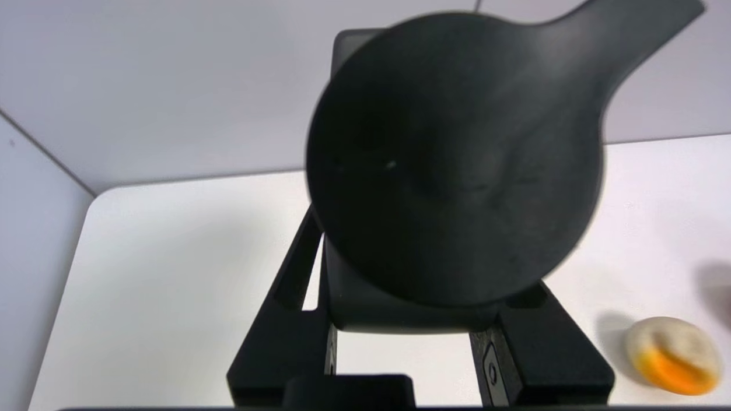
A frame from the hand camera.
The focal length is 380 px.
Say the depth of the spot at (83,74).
30.0 centimeters.
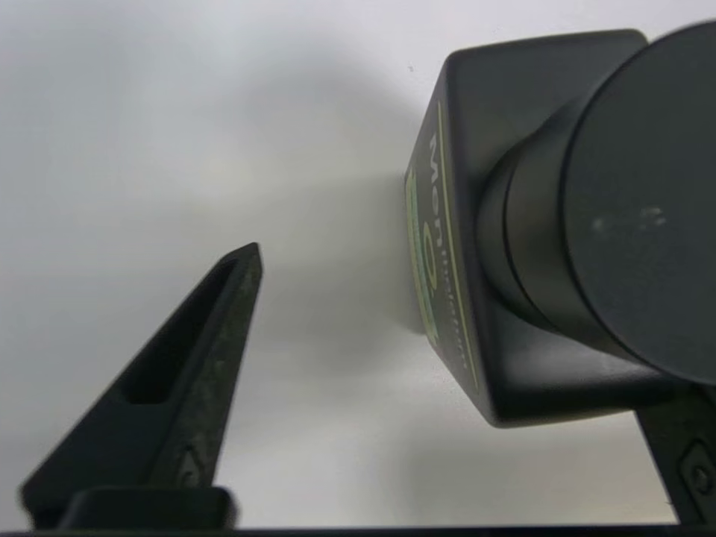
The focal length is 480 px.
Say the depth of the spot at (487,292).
7.6 centimeters.
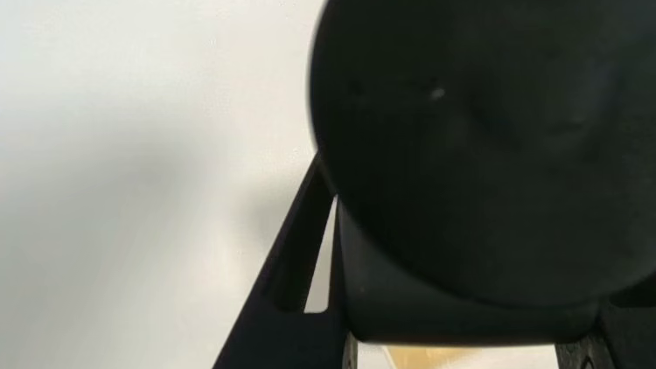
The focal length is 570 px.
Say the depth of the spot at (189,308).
40.8 centimeters.
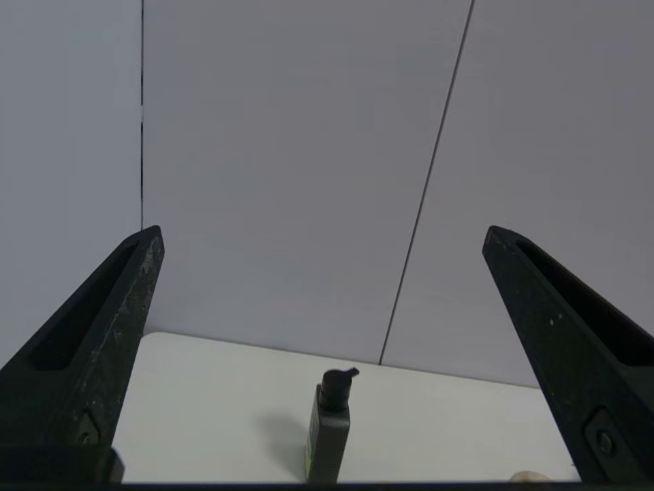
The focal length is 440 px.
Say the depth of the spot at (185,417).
56.4 centimeters.
